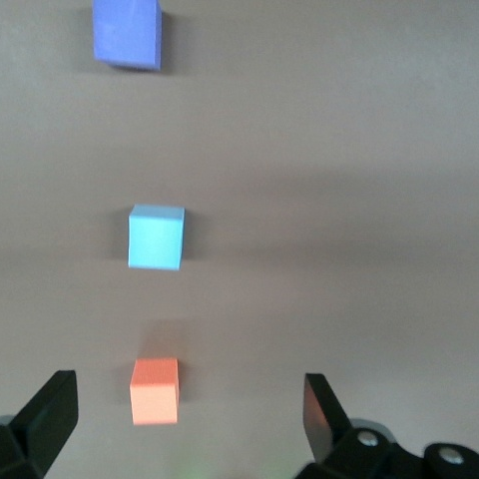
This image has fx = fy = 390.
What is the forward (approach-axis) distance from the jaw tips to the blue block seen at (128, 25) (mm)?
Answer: 234 millimeters.
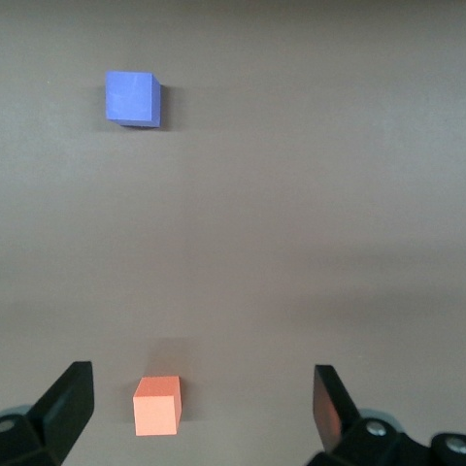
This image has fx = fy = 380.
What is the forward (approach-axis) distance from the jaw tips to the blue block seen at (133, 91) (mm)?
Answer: 342 millimeters.
